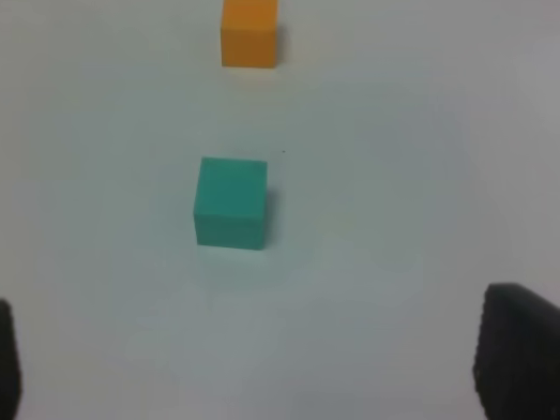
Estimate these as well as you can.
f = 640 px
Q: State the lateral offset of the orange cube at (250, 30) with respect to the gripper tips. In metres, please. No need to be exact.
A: Should be 0.02 metres to the right.
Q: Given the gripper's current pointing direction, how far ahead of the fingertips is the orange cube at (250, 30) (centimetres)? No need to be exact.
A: Looks like 36 centimetres.
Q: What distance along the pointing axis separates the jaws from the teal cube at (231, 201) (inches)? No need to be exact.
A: 9 inches along the approach axis.
